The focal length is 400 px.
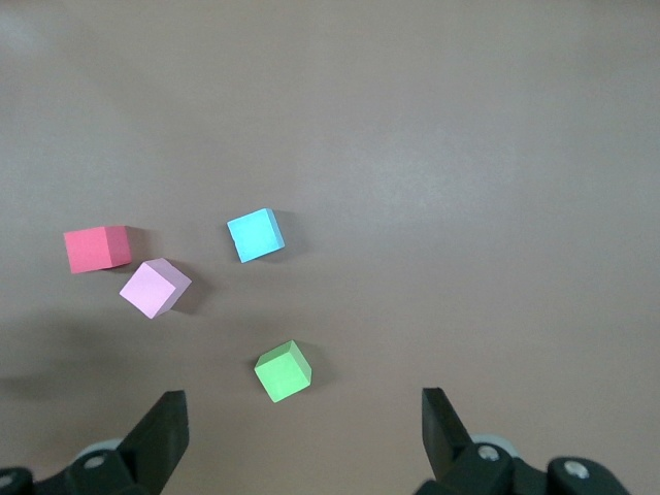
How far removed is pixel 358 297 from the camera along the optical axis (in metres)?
0.626

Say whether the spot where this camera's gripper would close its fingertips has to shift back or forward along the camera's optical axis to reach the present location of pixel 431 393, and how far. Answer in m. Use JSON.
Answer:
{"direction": "back", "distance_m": 0.019}

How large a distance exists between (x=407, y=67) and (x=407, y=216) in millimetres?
224

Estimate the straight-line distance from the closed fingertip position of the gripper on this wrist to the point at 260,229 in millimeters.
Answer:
417

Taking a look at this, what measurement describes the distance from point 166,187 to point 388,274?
1.212 ft

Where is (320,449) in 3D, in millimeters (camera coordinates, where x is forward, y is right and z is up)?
(646, -20, -325)

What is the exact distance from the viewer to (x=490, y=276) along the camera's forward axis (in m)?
0.622

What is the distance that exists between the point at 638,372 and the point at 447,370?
0.307m

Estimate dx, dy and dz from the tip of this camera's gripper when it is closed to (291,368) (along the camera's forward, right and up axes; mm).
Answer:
(409, -48, -112)

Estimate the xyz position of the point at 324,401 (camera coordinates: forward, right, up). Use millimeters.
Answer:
(640, -13, -245)

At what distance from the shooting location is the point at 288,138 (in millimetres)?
608

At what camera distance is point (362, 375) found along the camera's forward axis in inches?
25.03

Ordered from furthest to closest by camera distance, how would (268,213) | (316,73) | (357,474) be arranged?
(357,474)
(316,73)
(268,213)

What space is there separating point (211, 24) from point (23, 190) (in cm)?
39.0

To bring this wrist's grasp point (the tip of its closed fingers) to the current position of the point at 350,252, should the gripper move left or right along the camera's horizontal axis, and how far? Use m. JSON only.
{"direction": "right", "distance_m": 0.038}

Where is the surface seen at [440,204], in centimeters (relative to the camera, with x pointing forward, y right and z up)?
(61.4, 16.7, 6.8)

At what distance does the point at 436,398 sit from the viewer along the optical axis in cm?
13.8

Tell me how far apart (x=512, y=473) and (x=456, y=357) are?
22.33 inches

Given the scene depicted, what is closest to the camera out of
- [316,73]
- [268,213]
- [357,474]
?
[268,213]

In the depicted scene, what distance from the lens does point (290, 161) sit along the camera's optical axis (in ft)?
2.004

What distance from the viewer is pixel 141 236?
2.036 ft

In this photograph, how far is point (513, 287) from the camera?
0.623m

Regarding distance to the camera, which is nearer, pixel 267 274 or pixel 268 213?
pixel 268 213

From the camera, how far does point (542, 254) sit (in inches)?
24.36

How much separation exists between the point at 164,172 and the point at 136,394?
1.176ft

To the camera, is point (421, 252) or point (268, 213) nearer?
point (268, 213)

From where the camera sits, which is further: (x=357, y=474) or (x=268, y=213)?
(x=357, y=474)
